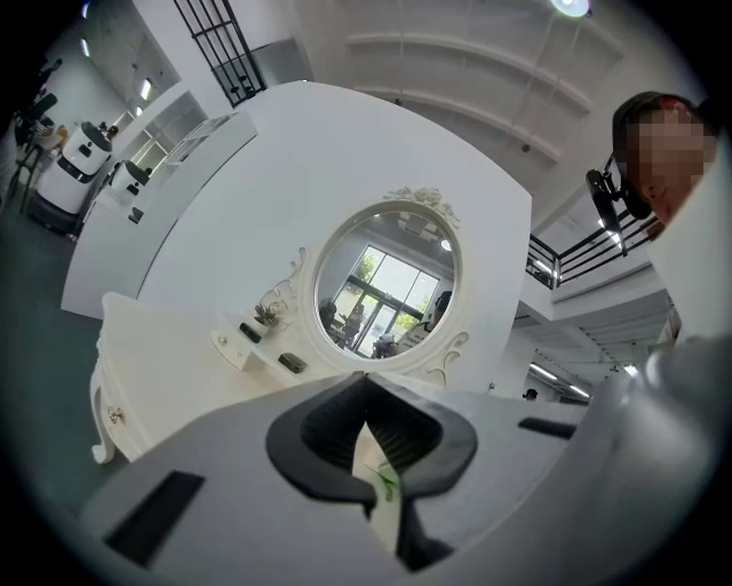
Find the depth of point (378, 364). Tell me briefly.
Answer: The range from the camera to point (378, 364) is 45.7 centimeters.
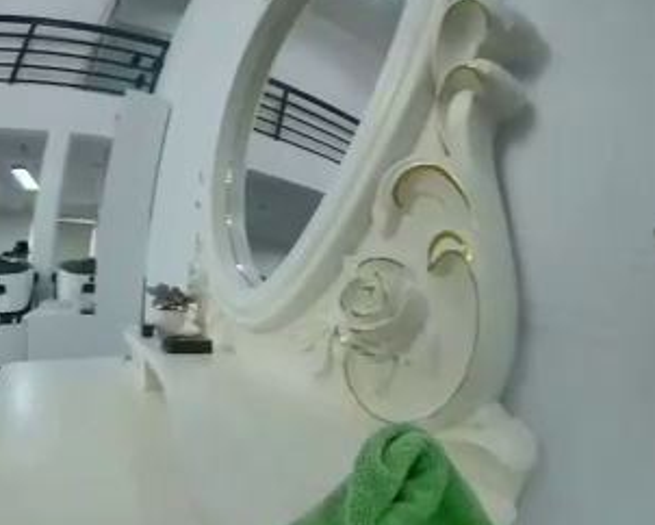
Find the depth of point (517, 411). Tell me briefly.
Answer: The range from the camera to point (517, 411) is 16.9 centimeters.
